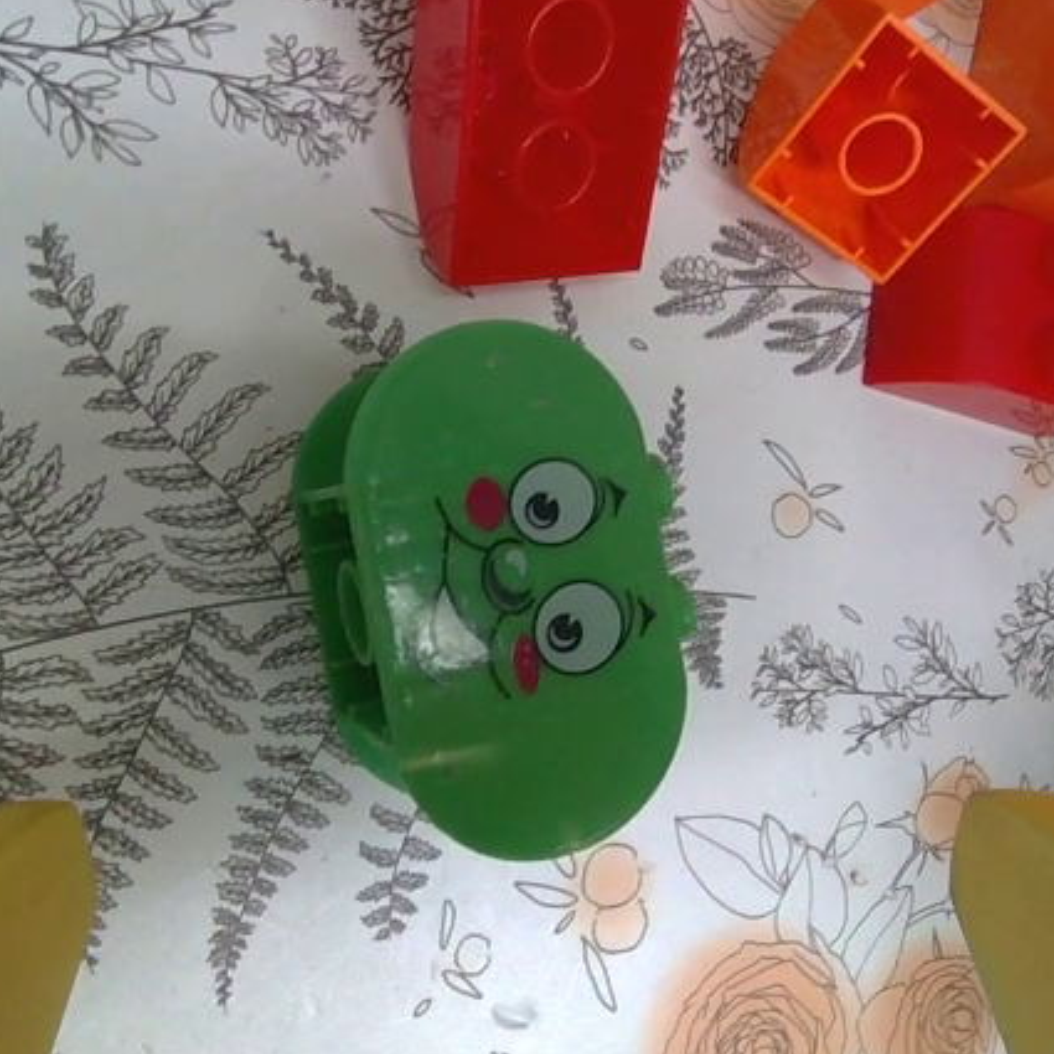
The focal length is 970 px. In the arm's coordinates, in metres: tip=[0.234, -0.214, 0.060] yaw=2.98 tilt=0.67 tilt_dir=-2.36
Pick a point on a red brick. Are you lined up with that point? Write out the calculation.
Red brick: at (536, 88)
Spot straight below the gripper: (465, 803)
Gap right in the picture ≈ 0.014 m
Gap up in the picture ≈ 0.089 m
Picture right, in the arm's axes = (cos(yaw), sin(yaw)) = (cos(2.98), sin(2.98)) = (-0.987, 0.161)
Picture up, in the arm's axes = (-sin(yaw), cos(yaw)) = (-0.161, -0.987)
Move = gap right × picture right + gap up × picture up = 0.014 × (-0.987, 0.161) + 0.089 × (-0.161, -0.987) = (-0.028, -0.086) m
Goal = tip + move = (0.234, -0.214) + (-0.028, -0.086) = (0.206, -0.300) m
Distance to move = √((-0.028)² + (-0.086)²) = 0.090 m
Lined up (within 0.02 m)? 0.090 ≥ 0.02, so no
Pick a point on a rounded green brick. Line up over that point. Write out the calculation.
Rounded green brick: at (499, 584)
Spot straight below the gripper: (465, 803)
Gap right in the picture ≈ 0.004 m
Gap up in the picture ≈ 0.025 m
Picture right, in the arm's axes = (cos(yaw), sin(yaw)) = (cos(2.98), sin(2.98)) = (-0.987, 0.161)
Picture up, in the arm's axes = (-sin(yaw), cos(yaw)) = (-0.161, -0.987)
Move = gap right × picture right + gap up × picture up = 0.004 × (-0.987, 0.161) + 0.025 × (-0.161, -0.987) = (-0.008, -0.024) m
Goal = tip + move = (0.234, -0.214) + (-0.008, -0.024) = (0.226, -0.238) m
Distance to move = √((-0.008)² + (-0.024)²) = 0.025 m
Lined up before moving (within 0.02 m)? 0.025 ≥ 0.02, so no
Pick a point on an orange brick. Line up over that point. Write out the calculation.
Orange brick: at (884, 137)
Spot straight below the gripper: (465, 803)
Gap right in the picture ≈ 0.076 m
Gap up in the picture ≈ 0.094 m
Picture right, in the arm's axes = (cos(yaw), sin(yaw)) = (cos(2.98), sin(2.98)) = (-0.987, 0.161)
Picture up, in the arm's axes = (-sin(yaw), cos(yaw)) = (-0.161, -0.987)
Move = gap right × picture right + gap up × picture up = 0.076 × (-0.987, 0.161) + 0.094 × (-0.161, -0.987) = (-0.090, -0.081) m
Goal = tip + move = (0.234, -0.214) + (-0.090, -0.081) = (0.144, -0.295) m
Distance to move = √((-0.090)² + (-0.081)²) = 0.121 m
Lined up before moving (within 0.02 m)? 0.121 ≥ 0.02, so no
